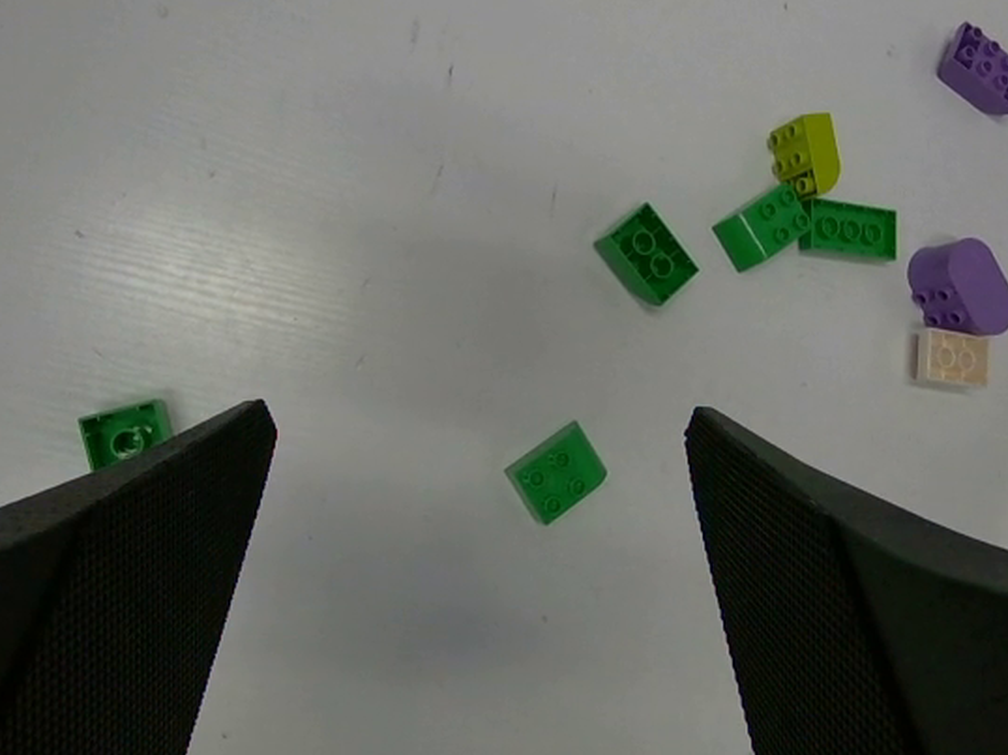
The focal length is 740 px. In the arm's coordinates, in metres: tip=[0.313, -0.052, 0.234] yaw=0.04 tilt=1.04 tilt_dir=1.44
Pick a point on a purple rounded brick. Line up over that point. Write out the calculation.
Purple rounded brick: pixel (963, 295)
Where the gripper would land: (367, 420)
Offset right in the image ~ 0.346 m
Offset up in the image ~ 0.080 m
Image right, in the arm's axes = (cos(yaw), sin(yaw)) = (cos(0.04), sin(0.04)) = (0.999, 0.040)
Image up, in the arm's axes = (-sin(yaw), cos(yaw)) = (-0.040, 0.999)
Move = offset right * image right + offset up * image up = 0.346 * (0.999, 0.040) + 0.080 * (-0.040, 0.999) = (0.342, 0.094) m
New position = tip + move = (0.313, -0.052) + (0.342, 0.094) = (0.655, 0.042) m
Length of the move = sqrt(0.342**2 + 0.094**2) = 0.355 m
Already lined up (within 0.02 m)? 0.355 >= 0.02, so no
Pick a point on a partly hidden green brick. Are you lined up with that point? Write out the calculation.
Partly hidden green brick: pixel (767, 225)
Where the gripper would land: (367, 420)
Offset right in the image ~ 0.217 m
Offset up in the image ~ 0.113 m
Image right, in the arm's axes = (cos(yaw), sin(yaw)) = (cos(0.04), sin(0.04)) = (0.999, 0.040)
Image up, in the arm's axes = (-sin(yaw), cos(yaw)) = (-0.040, 0.999)
Move = offset right * image right + offset up * image up = 0.217 * (0.999, 0.040) + 0.113 * (-0.040, 0.999) = (0.212, 0.122) m
New position = tip + move = (0.313, -0.052) + (0.212, 0.122) = (0.525, 0.070) m
Length of the move = sqrt(0.212**2 + 0.122**2) = 0.245 m
Lined up (within 0.02 m)? 0.245 >= 0.02, so no
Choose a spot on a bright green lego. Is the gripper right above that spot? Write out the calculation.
Bright green lego: pixel (559, 473)
Where the gripper would land: (367, 420)
Offset right in the image ~ 0.095 m
Offset up in the image ~ -0.025 m
Image right, in the arm's axes = (cos(yaw), sin(yaw)) = (cos(0.04), sin(0.04)) = (0.999, 0.040)
Image up, in the arm's axes = (-sin(yaw), cos(yaw)) = (-0.040, 0.999)
Move = offset right * image right + offset up * image up = 0.095 * (0.999, 0.040) + (-0.025) * (-0.040, 0.999) = (0.096, -0.021) m
New position = tip + move = (0.313, -0.052) + (0.096, -0.021) = (0.409, -0.073) m
Length of the move = sqrt(0.096**2 + (-0.021)**2) = 0.098 m
Lined up (within 0.02 m)? 0.098 >= 0.02, so no
